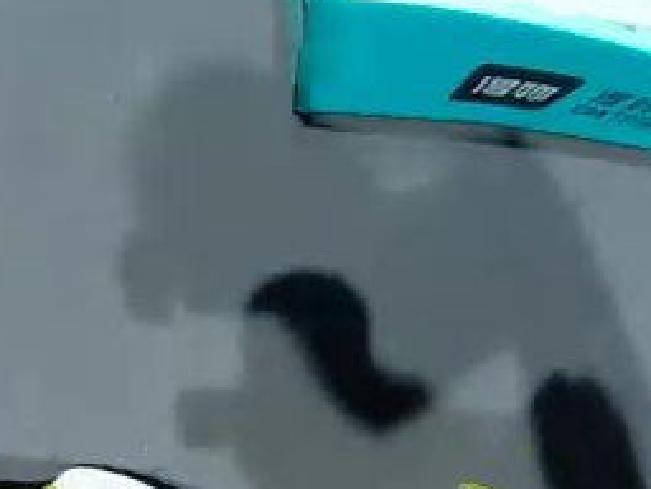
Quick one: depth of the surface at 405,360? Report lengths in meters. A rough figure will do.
0.30m

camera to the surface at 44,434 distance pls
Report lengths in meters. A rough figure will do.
0.28m

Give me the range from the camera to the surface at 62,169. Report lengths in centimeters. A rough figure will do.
29cm

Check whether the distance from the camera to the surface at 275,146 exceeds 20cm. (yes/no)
yes

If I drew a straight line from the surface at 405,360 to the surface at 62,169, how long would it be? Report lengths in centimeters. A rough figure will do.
23cm

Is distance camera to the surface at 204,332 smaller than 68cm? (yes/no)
yes

